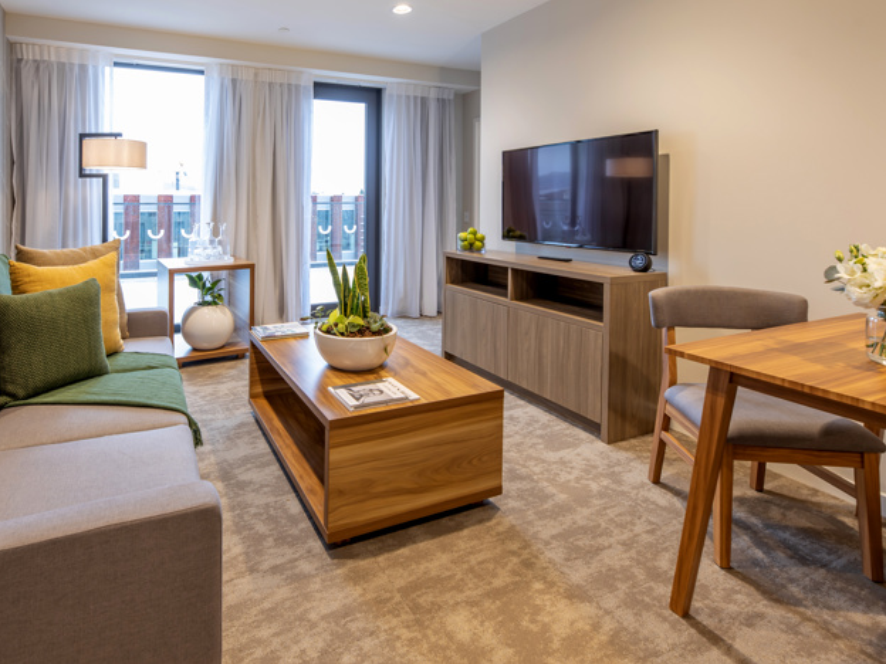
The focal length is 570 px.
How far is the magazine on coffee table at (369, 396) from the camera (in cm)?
193.6
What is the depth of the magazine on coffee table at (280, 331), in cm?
286.7
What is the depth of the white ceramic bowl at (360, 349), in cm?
217.4
